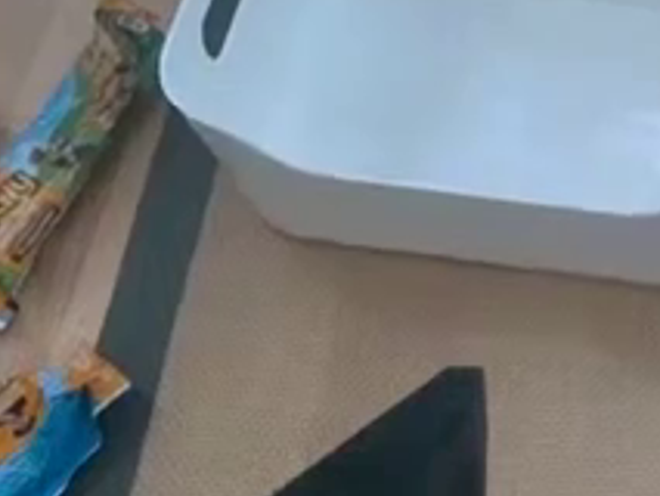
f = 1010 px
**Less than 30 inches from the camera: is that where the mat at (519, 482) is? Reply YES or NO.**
YES

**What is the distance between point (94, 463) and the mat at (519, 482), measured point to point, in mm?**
139 millimetres

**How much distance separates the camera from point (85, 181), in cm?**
40.9 centimetres

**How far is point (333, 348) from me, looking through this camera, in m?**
0.360 metres

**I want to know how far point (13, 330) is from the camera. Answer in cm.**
38.6 centimetres

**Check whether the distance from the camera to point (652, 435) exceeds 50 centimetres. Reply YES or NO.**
NO

